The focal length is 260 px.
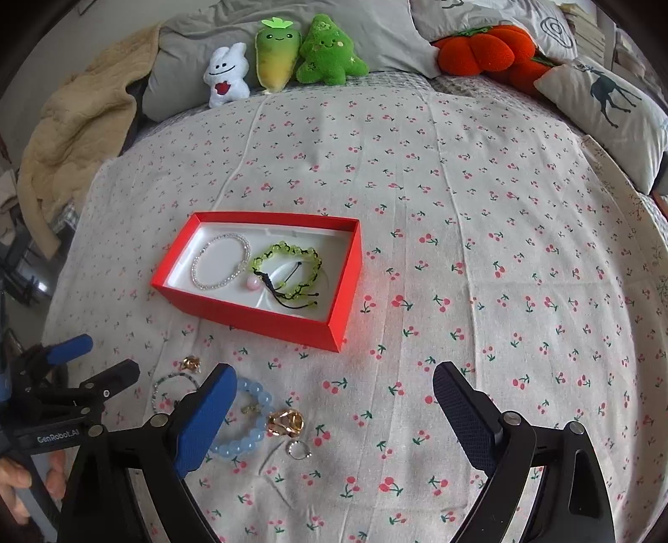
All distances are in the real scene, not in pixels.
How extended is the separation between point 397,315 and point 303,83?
599 millimetres

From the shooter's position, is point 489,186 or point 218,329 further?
point 489,186

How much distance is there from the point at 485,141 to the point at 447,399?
1.259 feet

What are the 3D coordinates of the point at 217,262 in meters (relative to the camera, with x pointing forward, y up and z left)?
(0.226, 0.010, 0.108)

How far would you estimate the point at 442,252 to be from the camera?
0.236 metres

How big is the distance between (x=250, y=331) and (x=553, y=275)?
310 millimetres

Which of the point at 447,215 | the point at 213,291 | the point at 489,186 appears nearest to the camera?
the point at 213,291

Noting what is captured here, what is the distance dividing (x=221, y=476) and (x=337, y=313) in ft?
0.542

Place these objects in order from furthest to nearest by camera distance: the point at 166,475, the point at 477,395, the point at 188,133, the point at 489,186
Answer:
the point at 188,133
the point at 489,186
the point at 477,395
the point at 166,475

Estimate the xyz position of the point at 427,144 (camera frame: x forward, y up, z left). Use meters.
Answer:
(0.327, 0.186, -0.133)

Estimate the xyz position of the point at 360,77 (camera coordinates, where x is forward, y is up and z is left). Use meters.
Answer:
(0.494, 0.468, -0.061)

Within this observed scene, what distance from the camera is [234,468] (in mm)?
150

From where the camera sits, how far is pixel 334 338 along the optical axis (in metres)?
0.172

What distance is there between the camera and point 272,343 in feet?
0.687

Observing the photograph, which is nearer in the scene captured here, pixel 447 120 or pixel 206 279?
pixel 206 279

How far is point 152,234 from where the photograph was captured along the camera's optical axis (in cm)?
31.3

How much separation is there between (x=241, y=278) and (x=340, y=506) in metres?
0.197

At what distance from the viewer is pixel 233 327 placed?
0.724ft

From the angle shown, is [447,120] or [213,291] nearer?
[213,291]

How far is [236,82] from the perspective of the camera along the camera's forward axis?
0.481 m

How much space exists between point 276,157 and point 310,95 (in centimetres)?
16.2

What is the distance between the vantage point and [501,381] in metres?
0.162

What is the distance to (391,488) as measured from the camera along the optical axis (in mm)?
131
